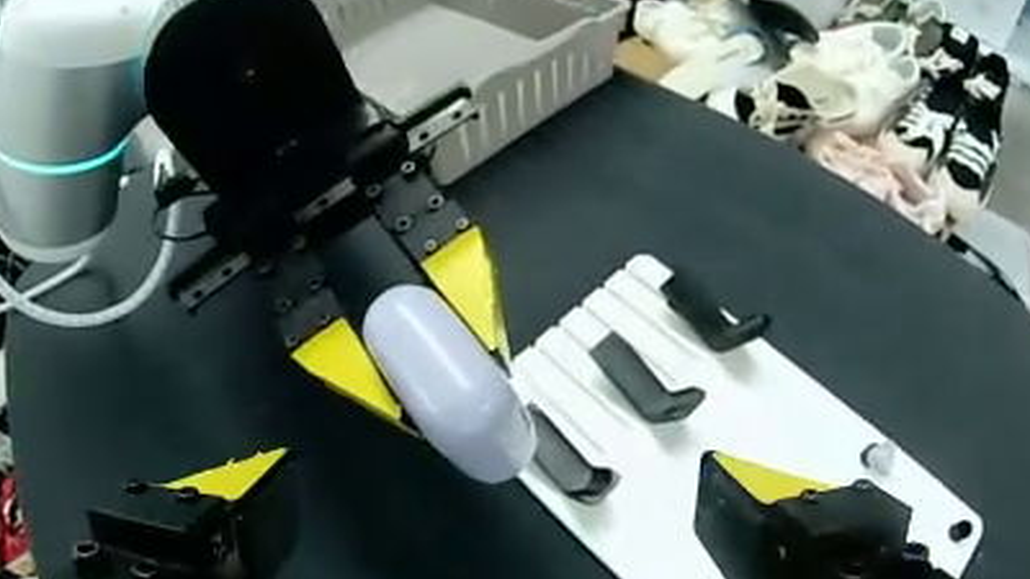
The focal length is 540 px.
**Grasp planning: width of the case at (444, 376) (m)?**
about 0.024 metres

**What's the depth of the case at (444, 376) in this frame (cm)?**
about 11.6 centimetres

